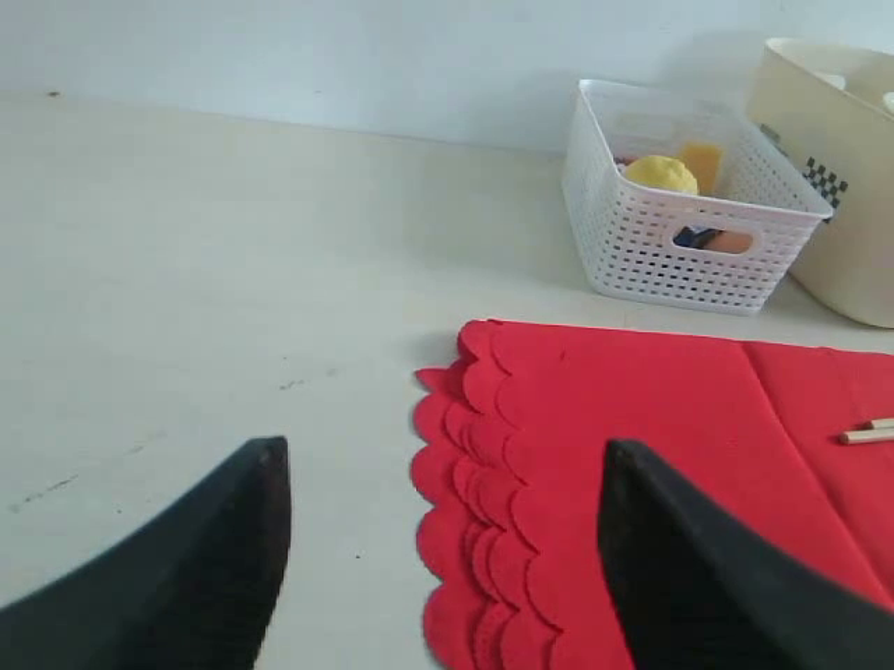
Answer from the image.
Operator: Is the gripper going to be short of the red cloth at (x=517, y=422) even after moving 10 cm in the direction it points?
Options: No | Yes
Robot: Yes
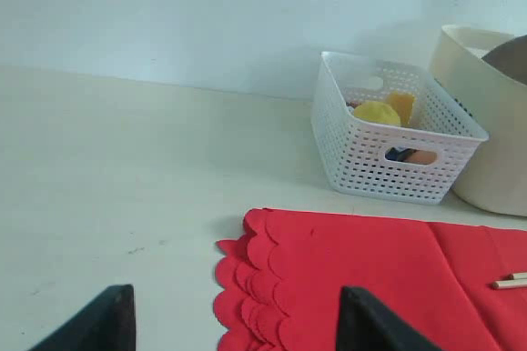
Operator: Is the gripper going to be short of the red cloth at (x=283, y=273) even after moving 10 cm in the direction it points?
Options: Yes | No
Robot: Yes
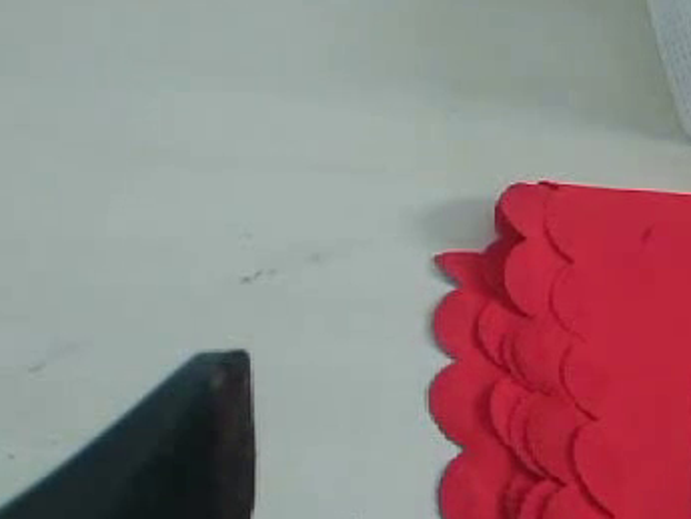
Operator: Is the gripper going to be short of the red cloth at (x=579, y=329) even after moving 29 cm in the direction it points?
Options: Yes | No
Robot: No
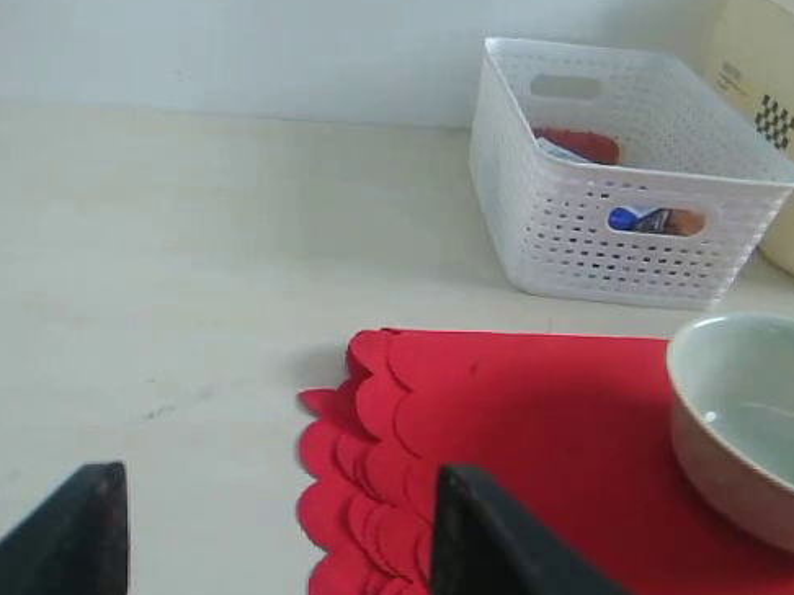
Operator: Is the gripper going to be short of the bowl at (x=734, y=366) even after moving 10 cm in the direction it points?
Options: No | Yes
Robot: Yes
